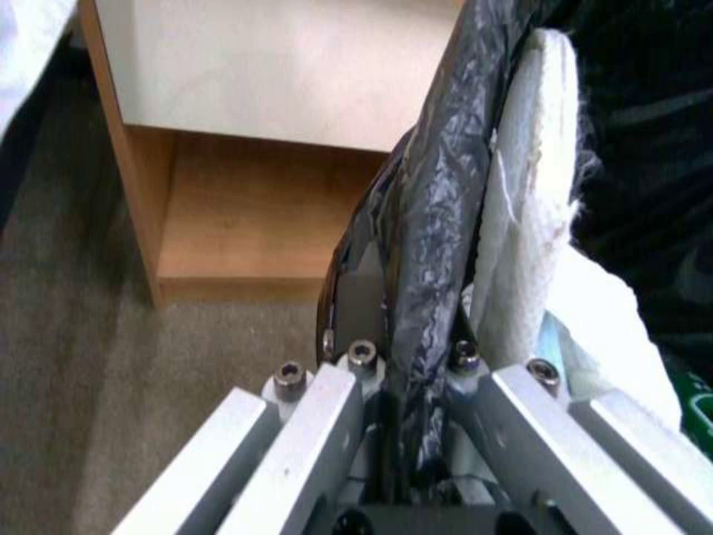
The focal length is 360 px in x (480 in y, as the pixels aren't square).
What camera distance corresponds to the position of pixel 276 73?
1.143 ft

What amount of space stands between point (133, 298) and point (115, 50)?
1.149 ft

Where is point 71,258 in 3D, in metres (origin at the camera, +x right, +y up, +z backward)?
(-0.457, 0.007, -0.578)

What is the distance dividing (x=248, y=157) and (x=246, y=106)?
31.6 cm

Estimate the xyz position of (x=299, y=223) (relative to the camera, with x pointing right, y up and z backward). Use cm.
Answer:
(-9.8, 5.4, -63.5)

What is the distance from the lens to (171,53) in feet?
1.055

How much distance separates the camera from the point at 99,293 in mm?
566

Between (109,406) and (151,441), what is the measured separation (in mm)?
71

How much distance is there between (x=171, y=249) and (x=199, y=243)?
0.040 m

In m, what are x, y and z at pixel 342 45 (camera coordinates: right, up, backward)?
(-0.013, 0.154, -0.340)

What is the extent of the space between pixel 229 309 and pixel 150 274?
133 millimetres

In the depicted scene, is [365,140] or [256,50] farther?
[365,140]

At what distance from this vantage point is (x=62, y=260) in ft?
1.880

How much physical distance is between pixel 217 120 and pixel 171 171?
289 mm

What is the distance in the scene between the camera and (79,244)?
0.591m

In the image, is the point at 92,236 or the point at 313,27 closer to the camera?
the point at 313,27

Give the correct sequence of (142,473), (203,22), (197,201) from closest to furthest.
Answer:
(203,22) → (142,473) → (197,201)

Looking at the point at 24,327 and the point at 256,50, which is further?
the point at 24,327

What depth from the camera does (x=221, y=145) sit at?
0.665 meters

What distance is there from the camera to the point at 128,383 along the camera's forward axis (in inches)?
20.62

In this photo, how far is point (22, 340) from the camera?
1.675 ft

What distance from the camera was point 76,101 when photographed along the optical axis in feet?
2.329

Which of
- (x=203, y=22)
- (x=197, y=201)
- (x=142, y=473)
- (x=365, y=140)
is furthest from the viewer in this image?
(x=197, y=201)
